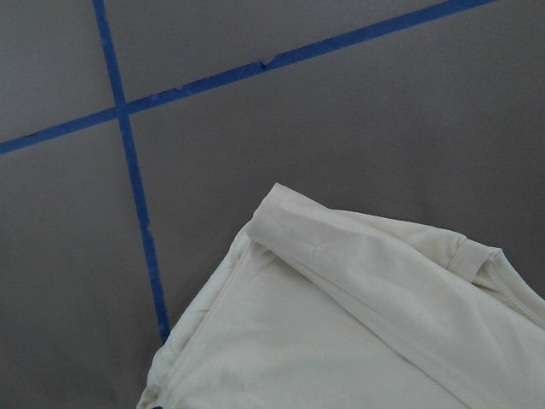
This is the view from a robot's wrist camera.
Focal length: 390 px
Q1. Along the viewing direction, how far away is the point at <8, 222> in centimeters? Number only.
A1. 36.0

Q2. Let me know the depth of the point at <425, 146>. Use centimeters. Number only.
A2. 28.2

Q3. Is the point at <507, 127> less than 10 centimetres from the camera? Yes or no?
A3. No.

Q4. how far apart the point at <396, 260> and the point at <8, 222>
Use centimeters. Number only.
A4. 33.9

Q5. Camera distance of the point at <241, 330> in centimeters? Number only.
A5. 29.1

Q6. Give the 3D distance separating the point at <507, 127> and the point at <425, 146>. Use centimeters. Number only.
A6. 5.5

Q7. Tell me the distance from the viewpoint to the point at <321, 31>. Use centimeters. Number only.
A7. 29.6

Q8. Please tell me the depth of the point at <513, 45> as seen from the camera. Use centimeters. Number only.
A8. 26.9

